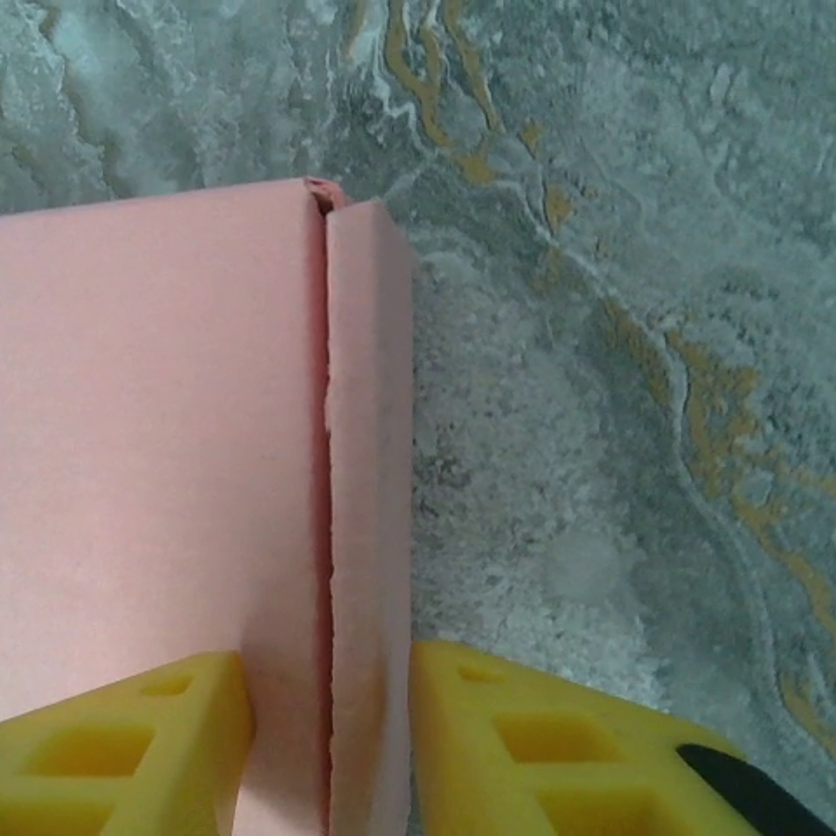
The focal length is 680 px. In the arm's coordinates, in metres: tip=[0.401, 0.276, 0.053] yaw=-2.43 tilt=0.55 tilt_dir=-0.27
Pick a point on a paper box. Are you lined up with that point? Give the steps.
Paper box: pixel (80, 448)
Going straight down, the gripper lands at: (325, 676)
Offset right in the picture: about -0.035 m
Offset up in the picture: about 0.031 m
Picture right, in the arm's axes = (cos(yaw), sin(yaw)) = (cos(-2.43), sin(-2.43)) = (-0.757, -0.653)
Picture up, in the arm's axes = (-sin(yaw), cos(yaw)) = (0.653, -0.757)
Move = offset right * picture right + offset up * picture up = -0.035 * (-0.757, -0.653) + 0.031 * (0.653, -0.757) = (0.047, -0.001) m
New position = tip + move = (0.401, 0.276) + (0.047, -0.001) = (0.448, 0.275) m
Distance to move = sqrt(0.047^2 + (-0.001)^2) = 0.047 m
Lined up (within 0.02 m)? 0.047 >= 0.02, so no
